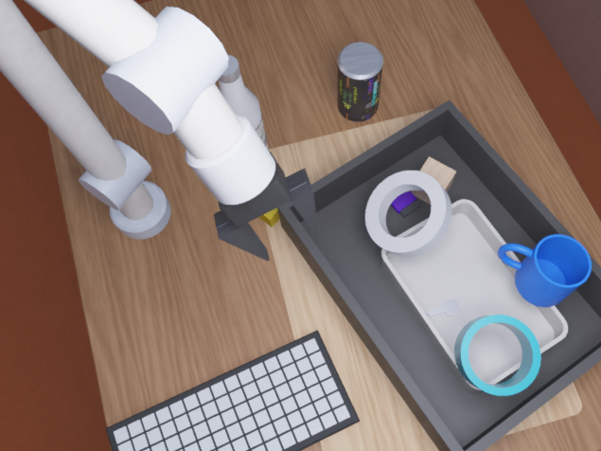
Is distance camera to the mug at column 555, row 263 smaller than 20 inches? No.
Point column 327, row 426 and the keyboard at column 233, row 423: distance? 4.8 inches.
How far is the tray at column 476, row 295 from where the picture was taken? 34.1 inches.
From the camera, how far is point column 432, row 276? 34.6 inches.
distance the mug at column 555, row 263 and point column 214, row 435 19.7 inches.
